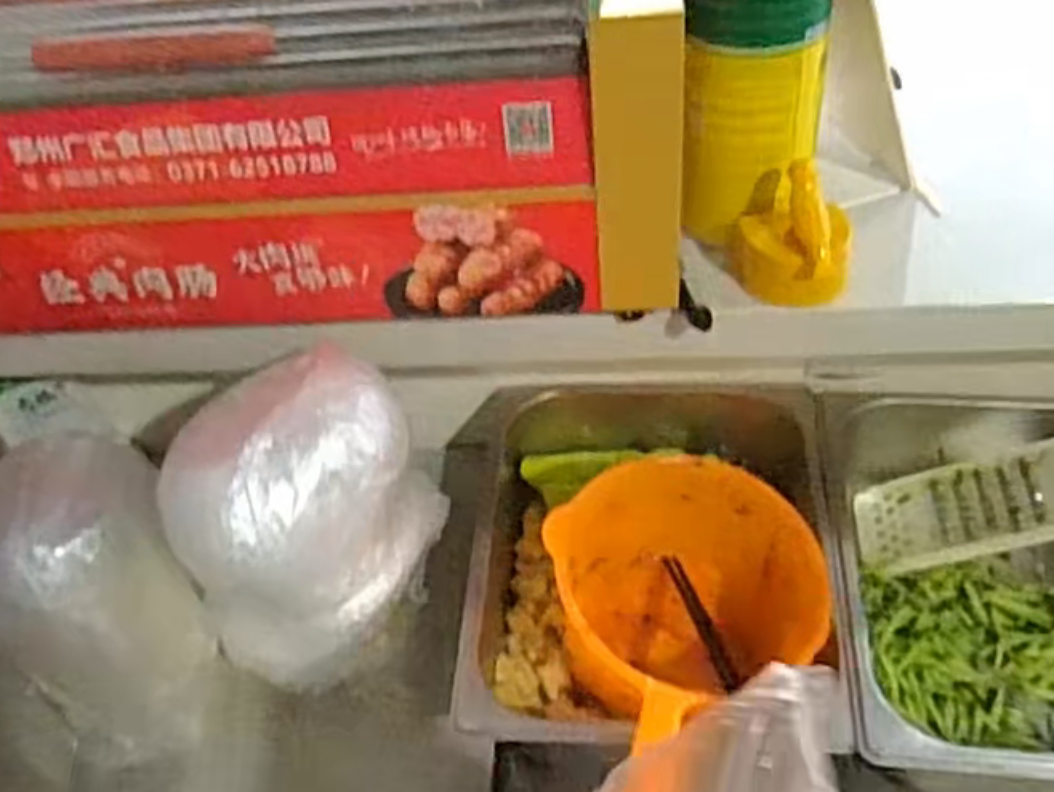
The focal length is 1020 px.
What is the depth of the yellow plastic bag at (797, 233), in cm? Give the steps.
Edges: (795, 161), (794, 307)
Physical span ≈ 9.7 cm
Apparent span = √((795 - 794)² + (307 - 161)²) = 146 px
Depth = focal length × physical span / apparent span = 1020 × 9.7 / 146 = 67.8 cm
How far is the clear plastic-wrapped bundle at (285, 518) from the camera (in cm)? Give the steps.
Edges: (233, 386), (370, 661)
Physical span ≈ 20.6 cm
Apparent span = √((370 - 233)² + (661 - 386)²) = 307 px
Depth = focal length × physical span / apparent span = 1020 × 20.6 / 307 = 68.4 cm
